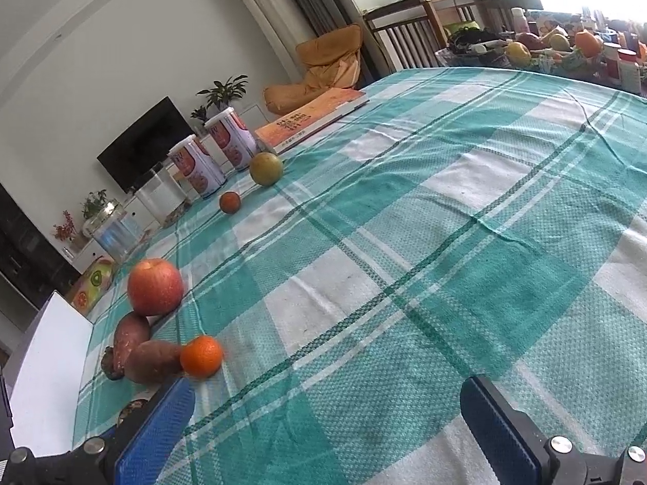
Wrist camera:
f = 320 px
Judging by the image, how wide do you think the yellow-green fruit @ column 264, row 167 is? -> About 4.7 centimetres, judging by the image.
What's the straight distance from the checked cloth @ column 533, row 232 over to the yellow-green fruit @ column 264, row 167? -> ~34.7 centimetres
